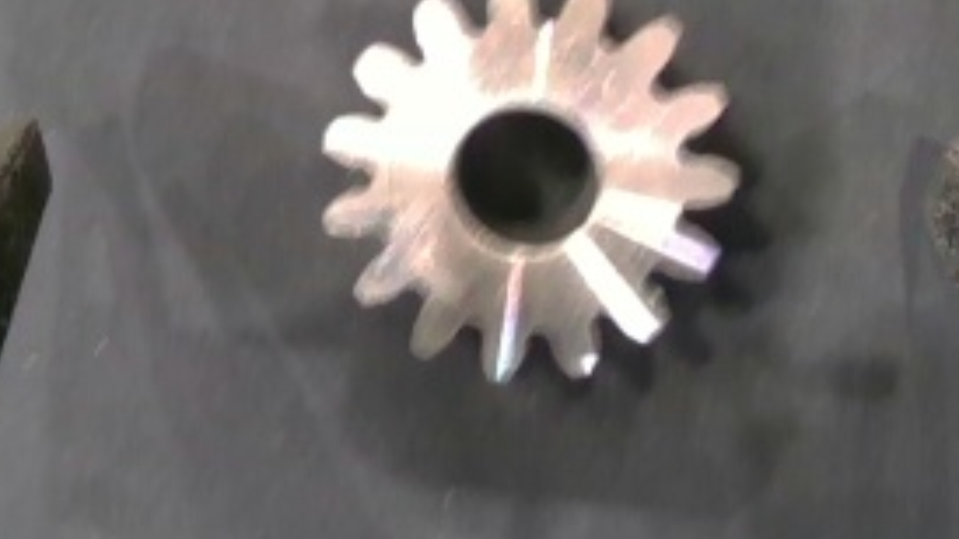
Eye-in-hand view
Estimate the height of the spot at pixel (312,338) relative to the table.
It's 0.0 centimeters up.
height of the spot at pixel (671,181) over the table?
Its height is 2.5 centimeters.
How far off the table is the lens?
The camera is at 14.2 centimeters.
